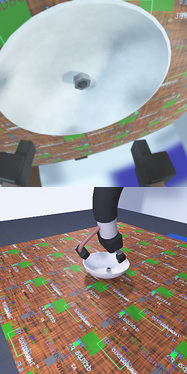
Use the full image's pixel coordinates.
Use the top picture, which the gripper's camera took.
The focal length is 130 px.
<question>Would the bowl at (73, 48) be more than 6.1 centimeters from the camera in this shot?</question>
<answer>Yes</answer>
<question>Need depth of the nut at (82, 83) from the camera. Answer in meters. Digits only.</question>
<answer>0.16</answer>
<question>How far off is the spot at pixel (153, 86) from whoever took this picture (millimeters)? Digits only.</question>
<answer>153</answer>
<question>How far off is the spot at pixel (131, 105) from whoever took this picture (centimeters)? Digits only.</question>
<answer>18</answer>
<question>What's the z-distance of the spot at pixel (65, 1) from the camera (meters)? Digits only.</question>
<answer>0.09</answer>
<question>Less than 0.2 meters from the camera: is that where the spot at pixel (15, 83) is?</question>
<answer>Yes</answer>
